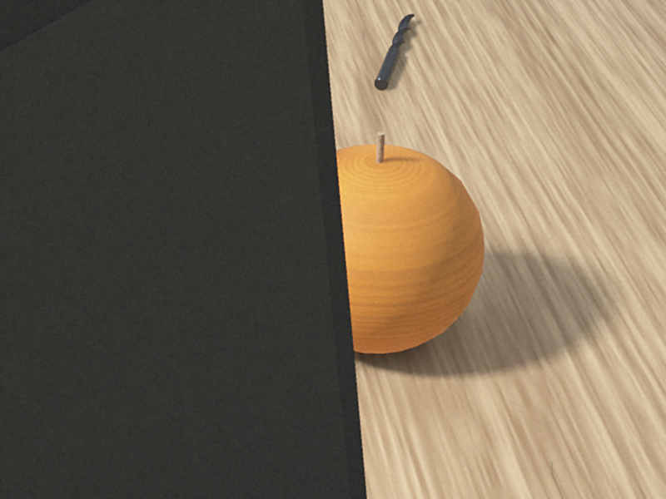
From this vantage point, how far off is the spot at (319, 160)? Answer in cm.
34.4 centimeters

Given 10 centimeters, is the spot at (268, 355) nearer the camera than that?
no

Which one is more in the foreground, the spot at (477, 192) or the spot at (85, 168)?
the spot at (85, 168)

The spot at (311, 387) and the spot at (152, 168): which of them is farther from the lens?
the spot at (311, 387)

